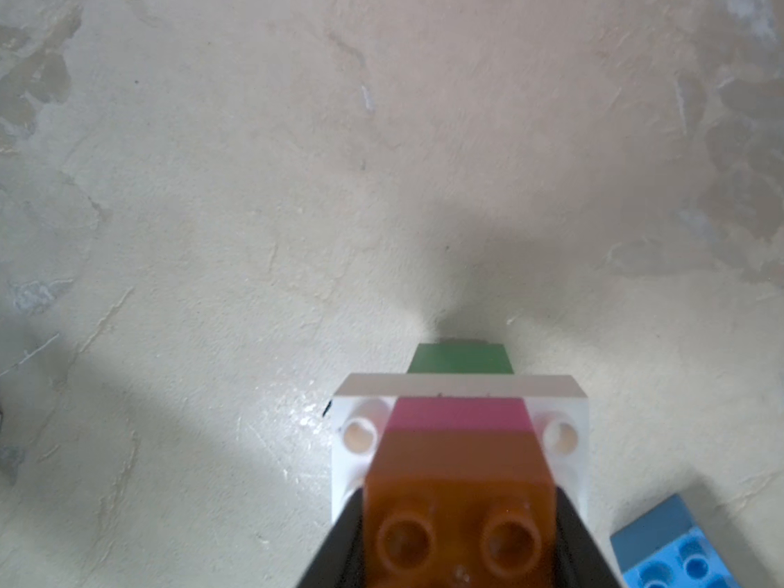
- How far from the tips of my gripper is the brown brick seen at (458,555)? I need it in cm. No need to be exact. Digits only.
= 1
